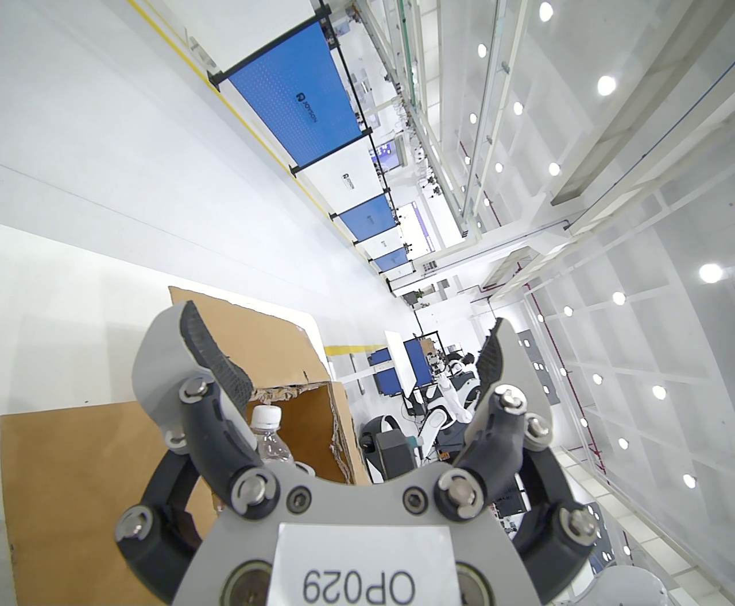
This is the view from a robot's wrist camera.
[request] Of point x=616, y=206 and point x=312, y=20, which has the smaller depth?
[reply] Point x=312, y=20
[request] Point x=211, y=218 — depth?
[reply] 1.70m
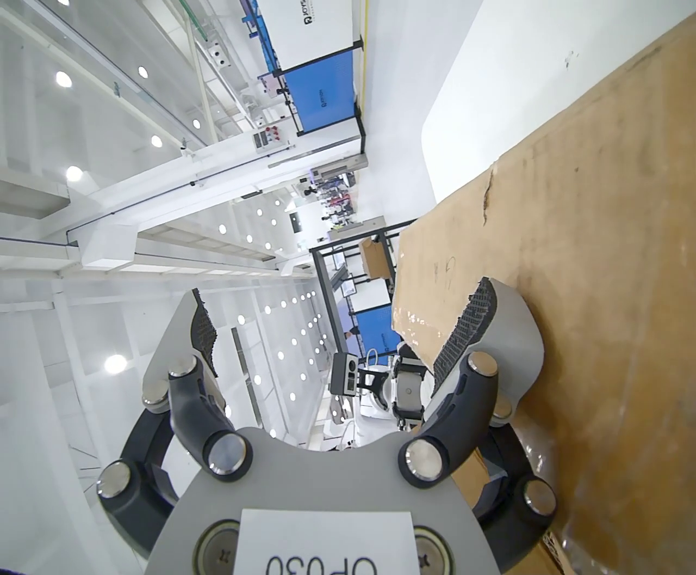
[request] Of point x=360, y=405 and point x=412, y=368, which has the smaller depth?
[reply] Point x=412, y=368
[request] Point x=482, y=34 — depth?
[reply] 0.28m
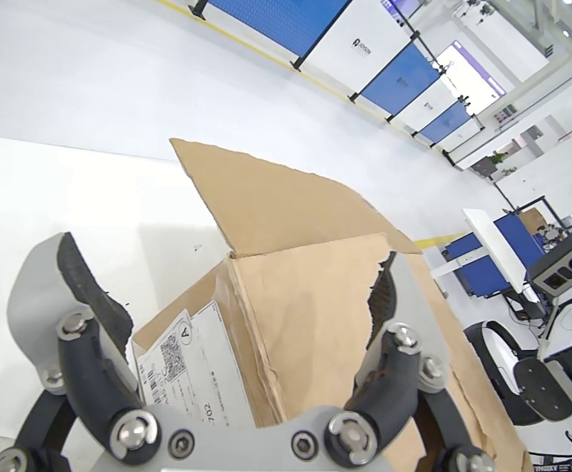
[request] Of point x=430, y=236 and point x=220, y=96, which has the smaller depth?
[reply] Point x=220, y=96
[request] Point x=455, y=230 — depth?
[reply] 4.30m
